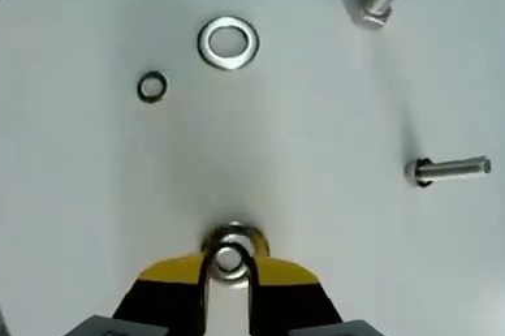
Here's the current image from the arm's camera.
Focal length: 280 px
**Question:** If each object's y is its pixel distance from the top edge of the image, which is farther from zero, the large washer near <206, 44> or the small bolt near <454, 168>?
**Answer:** the small bolt

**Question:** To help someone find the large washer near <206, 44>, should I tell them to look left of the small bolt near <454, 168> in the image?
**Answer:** yes

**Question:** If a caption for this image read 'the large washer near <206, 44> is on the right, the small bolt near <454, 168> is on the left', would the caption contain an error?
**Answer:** yes

